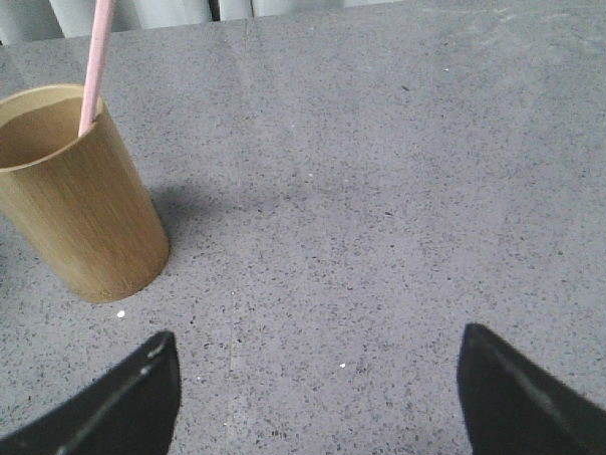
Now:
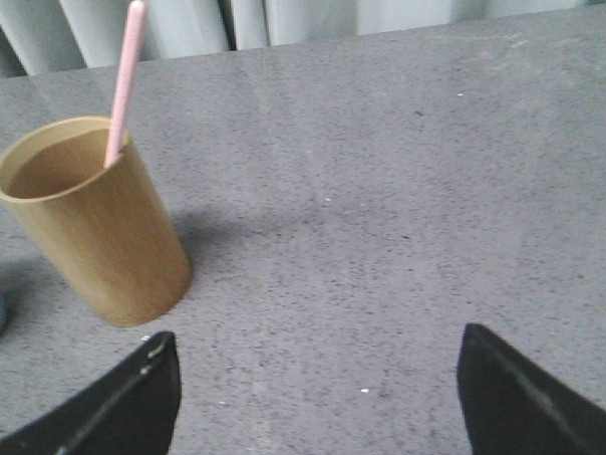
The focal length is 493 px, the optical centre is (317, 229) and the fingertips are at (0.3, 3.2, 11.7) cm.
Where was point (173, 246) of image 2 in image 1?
[150, 221]
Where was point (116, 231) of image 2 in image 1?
[90, 204]
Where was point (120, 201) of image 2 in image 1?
[95, 173]
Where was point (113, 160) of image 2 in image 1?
[87, 129]
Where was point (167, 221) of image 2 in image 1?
[144, 196]
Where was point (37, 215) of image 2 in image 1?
[6, 186]
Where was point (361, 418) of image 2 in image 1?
[338, 392]
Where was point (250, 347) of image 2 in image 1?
[228, 322]
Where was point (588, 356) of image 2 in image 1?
[564, 331]
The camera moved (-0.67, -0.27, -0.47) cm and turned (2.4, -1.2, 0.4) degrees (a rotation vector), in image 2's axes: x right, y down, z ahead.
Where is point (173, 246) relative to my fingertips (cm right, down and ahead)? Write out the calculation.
Match in image 1: (150, 221)
Lens distortion: small, but there's too little parallax to triangulate reliably
Estimated depth ≈ 35.0 cm
Right of the camera = (x − centre x) × depth ÷ focal length = (173 − 317) × 35.0 ÷ 493 = -10.2 cm
Down from the camera = (y − centre y) × depth ÷ focal length = (246 − 229) × 35.0 ÷ 493 = 1.2 cm
From the fingertips = (right, down, depth) − fingertips = (-10.2, 1.2, 35.0) − (0.3, 3.2, 11.7) = (-10.5, -2.0, 23.3) cm
Between the fingers? no
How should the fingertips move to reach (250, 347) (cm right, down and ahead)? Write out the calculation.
Match in image 1: (228, 322)
Lens distortion: small
Corrected for the turn = (228, 322) rotated by (-2.4, 1.2, -0.4) degrees = (239, 344)
Disparity in x = 239 − 250 = -11 px
Pixels from centre = 239 − 317 = -78 px
Depth = (focal length × move right − pixels from centre × move ahead) ÷ disparity = (493 × (-0.67) − (-78) × (-0.47)) ÷ (-11) = (-330.31 − 36.66) ÷ (-11) = -366.97 ÷ (-11) = 33.4 cm
Right of the camera = (x − centre x) × depth ÷ focal length = (250 − 317) × 33.4 ÷ 493 = -4.5 cm
Down from the camera = (y − centre y) × depth ÷ focal length = (347 − 229) × 33.4 ÷ 493 = 8.0 cm
From the fingertips = (right, down, depth) − fingertips = (-4.5, 8.0, 33.4) − (0.3, 3.2, 11.7) = (-4.8, 4.8, 21.7) cm
Between the fingers? no
